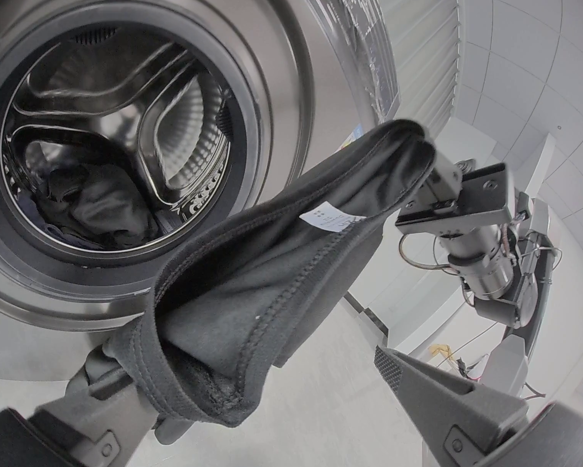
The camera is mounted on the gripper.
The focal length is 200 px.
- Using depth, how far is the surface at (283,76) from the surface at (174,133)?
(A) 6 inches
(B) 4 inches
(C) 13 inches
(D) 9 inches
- C
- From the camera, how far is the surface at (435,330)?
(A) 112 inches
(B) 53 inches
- B
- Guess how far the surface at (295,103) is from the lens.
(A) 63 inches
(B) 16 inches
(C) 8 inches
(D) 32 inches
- C
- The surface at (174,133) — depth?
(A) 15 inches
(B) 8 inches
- A
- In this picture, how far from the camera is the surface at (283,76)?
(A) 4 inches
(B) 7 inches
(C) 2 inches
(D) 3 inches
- B
